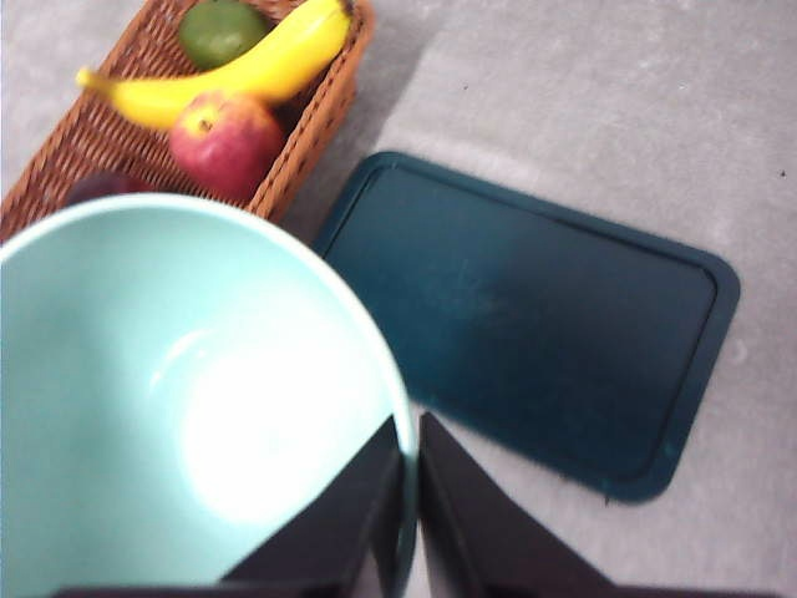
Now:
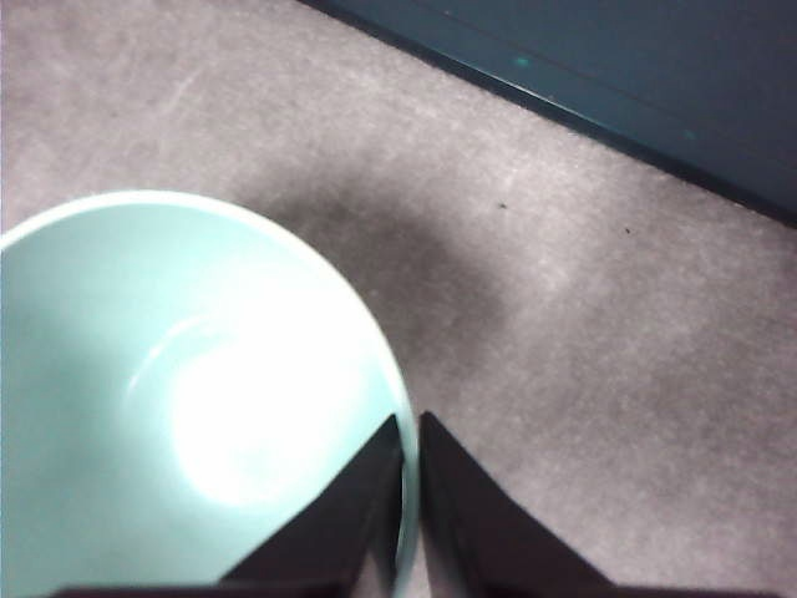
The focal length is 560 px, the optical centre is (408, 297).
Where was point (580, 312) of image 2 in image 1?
hidden
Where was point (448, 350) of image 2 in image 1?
hidden
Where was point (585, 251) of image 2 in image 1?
hidden
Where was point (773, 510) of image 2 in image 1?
out of view
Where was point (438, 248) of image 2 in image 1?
hidden
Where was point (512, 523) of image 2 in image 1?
on the gripper
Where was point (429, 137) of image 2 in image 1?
hidden
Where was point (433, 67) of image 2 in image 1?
hidden
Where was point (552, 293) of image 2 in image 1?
hidden
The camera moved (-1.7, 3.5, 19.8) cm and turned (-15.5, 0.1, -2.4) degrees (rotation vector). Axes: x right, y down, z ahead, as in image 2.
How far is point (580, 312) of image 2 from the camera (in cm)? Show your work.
Same point in image 1: hidden, so can't triangulate
Estimated depth ~ 15.3 cm
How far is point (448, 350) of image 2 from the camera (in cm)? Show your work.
Same point in image 1: hidden, so can't triangulate
Estimated depth ~ 15.9 cm
